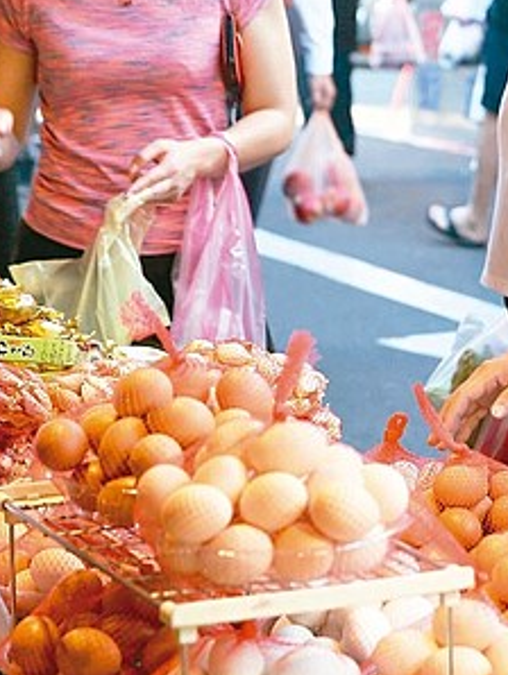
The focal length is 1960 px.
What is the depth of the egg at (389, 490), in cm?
156.0
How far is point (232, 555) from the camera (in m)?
1.473
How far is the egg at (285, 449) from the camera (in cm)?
155.1
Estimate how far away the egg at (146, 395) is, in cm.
174.9
